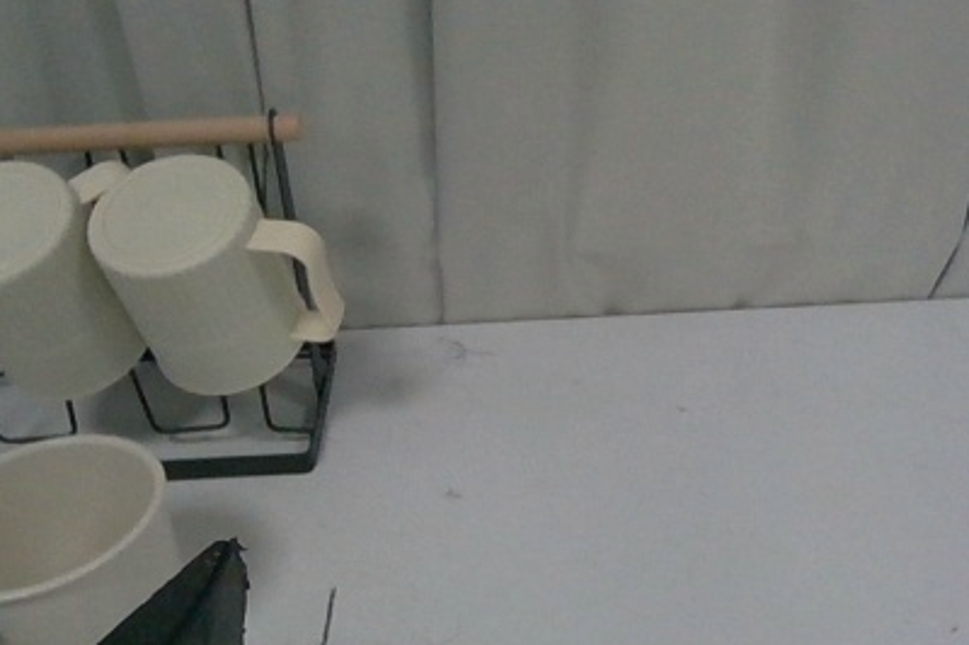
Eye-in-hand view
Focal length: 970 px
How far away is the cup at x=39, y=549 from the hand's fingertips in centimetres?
approximately 38.9 cm

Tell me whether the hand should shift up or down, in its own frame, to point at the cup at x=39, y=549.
down

